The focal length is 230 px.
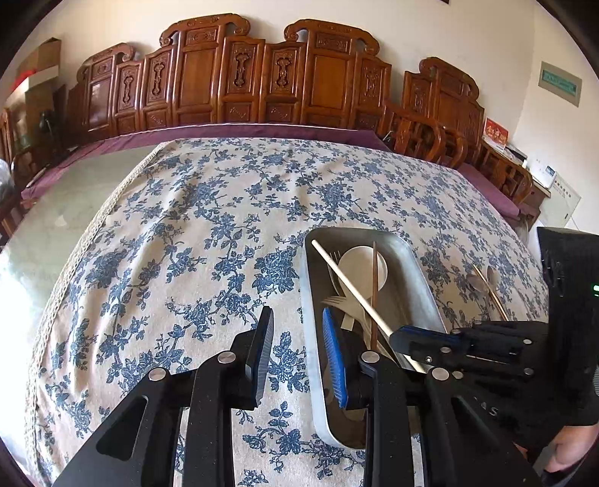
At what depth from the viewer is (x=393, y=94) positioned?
110.8 cm

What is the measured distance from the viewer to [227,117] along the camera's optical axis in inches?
42.22

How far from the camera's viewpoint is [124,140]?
891 millimetres

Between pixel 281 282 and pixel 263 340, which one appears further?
pixel 281 282

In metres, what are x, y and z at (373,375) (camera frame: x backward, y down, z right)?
(-0.070, 0.046, 0.026)

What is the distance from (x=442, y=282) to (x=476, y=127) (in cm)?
161.2

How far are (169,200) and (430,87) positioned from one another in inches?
59.97

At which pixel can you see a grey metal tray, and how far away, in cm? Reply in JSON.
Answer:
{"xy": [420, 278], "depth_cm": 21.6}

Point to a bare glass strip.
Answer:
(53, 232)

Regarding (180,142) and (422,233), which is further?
(180,142)

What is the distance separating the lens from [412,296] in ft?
0.752

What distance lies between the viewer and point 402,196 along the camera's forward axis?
0.445 metres

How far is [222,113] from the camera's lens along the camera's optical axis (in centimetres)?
105.5

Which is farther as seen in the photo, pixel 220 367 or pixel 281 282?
pixel 281 282

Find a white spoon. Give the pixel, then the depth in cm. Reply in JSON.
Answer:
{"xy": [362, 266], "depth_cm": 24.8}

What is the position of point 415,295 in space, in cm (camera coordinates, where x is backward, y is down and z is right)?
(-22.3, 5.4, 12.4)

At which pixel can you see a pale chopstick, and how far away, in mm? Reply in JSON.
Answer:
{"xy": [351, 286], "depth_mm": 223}

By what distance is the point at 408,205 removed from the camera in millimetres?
419

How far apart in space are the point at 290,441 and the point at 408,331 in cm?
12.8

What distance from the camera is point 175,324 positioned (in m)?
0.199

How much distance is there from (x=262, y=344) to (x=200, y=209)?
0.292 meters
